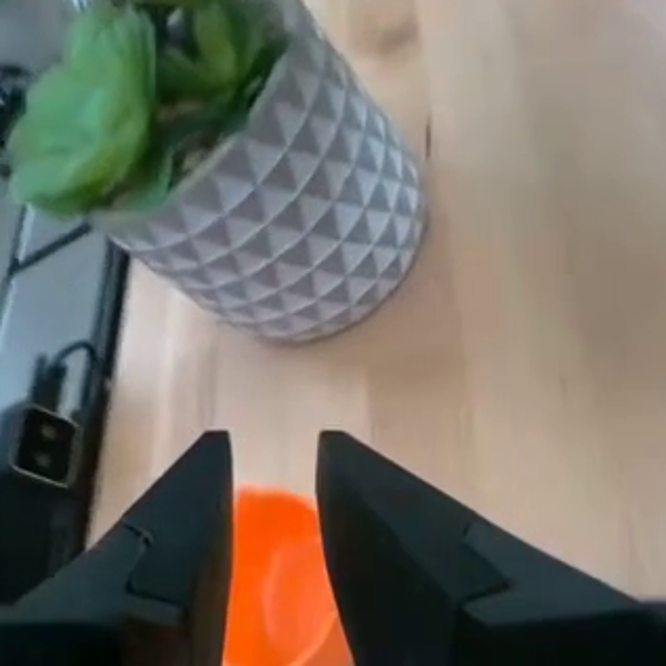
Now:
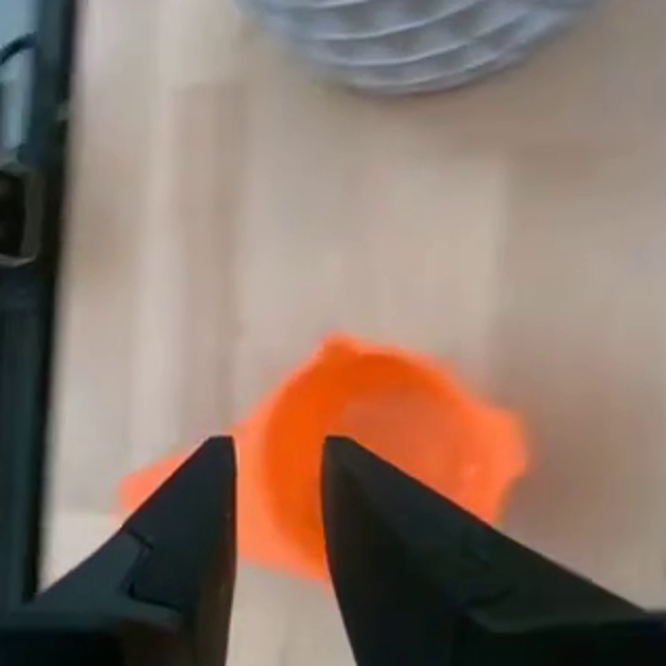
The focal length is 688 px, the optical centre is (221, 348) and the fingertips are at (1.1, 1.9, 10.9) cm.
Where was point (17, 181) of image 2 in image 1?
[68, 427]
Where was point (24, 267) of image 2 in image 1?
[69, 491]
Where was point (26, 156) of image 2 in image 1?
[79, 416]
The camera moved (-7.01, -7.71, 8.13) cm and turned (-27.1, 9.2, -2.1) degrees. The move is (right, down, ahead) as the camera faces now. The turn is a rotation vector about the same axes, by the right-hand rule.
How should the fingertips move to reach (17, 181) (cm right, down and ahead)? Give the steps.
Match in image 1: (68, 427)
Lens distortion: small
With the camera's turn undone = (68, 427) rotated by (27.1, -9.2, 2.1) degrees = (-66, 76)
Disparity in y = 76 − 181 = -105 px
Pixels from centre = 76 − 348 = -272 px
Depth = (focal length × move down − pixels from centre × move ahead) / disparity = (688 × (-7.71) − (-272) × 8.13) / (-105) = (-5304.48 − (-2211.36)) / (-105) = -3093.12 / (-105) = 29.5 cm
Right of the camera = (x − centre x) × depth / focal length = (17 − 221) × 29.5 / 688 = -8.7 cm
Down from the camera = (y − centre y) × depth / focal length = (181 − 348) × 29.5 / 688 = -7.2 cm
From the fingertips = (right, down, depth) − fingertips = (-8.7, -7.2, 29.5) − (1.1, 1.9, 10.9) = (-9.8, -9.1, 18.6) cm
Between the fingers? no
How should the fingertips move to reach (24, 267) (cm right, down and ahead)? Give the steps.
Match in image 1: (69, 491)
Lens distortion: small
With the camera's turn undone = (69, 491) rotated by (27.1, -9.2, 2.1) degrees = (-57, 149)
Disparity in y = 149 − 267 = -118 px
Pixels from centre = 149 − 348 = -199 px
Depth = (focal length × move down − pixels from centre × move ahead) / disparity = (688 × (-7.71) − (-199) × 8.13) / (-118) = (-5304.48 − (-1617.87)) / (-118) = -3686.61 / (-118) = 31.2 cm
Right of the camera = (x − centre x) × depth / focal length = (24 − 221) × 31.2 / 688 = -8.9 cm
Down from the camera = (y − centre y) × depth / focal length = (267 − 348) × 31.2 / 688 = -3.7 cm
From the fingertips = (right, down, depth) − fingertips = (-8.9, -3.7, 31.2) − (1.1, 1.9, 10.9) = (-10.0, -5.6, 20.3) cm
Between the fingers? no
